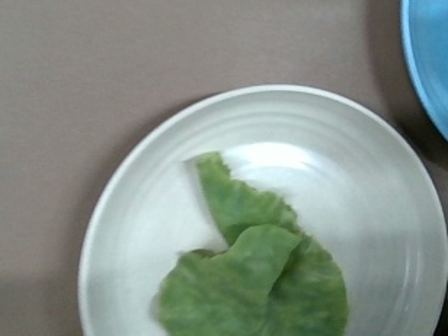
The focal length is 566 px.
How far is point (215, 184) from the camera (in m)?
0.289
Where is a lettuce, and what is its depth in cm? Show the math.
Location: (252, 311)
Edge pixels: (171, 270), (347, 322)
Size in the image = sqrt((347 - 171)^2 + (322 - 270)^2) = 184 px
Actual size: about 10.5 cm
Distance = focal length * actual size / size in the image = 566 * 10.5 / 184 = 32.3 cm
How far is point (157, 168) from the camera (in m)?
0.284
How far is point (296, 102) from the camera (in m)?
0.289
